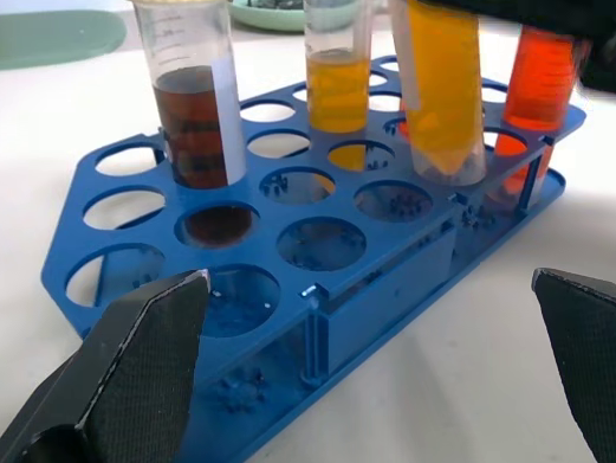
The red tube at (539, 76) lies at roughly 0.20 metres from the camera.
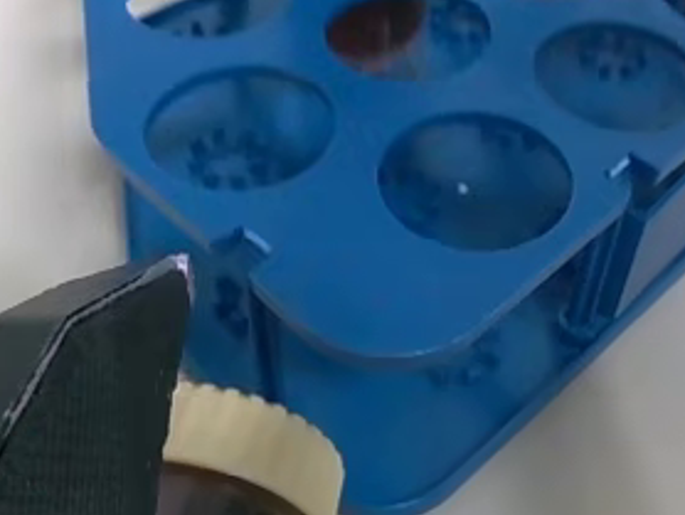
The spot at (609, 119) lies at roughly 0.16 metres from the camera.
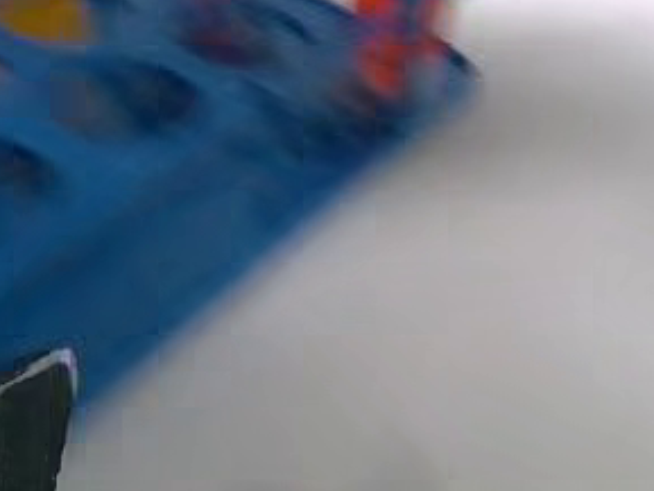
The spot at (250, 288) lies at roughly 0.19 metres from the camera.
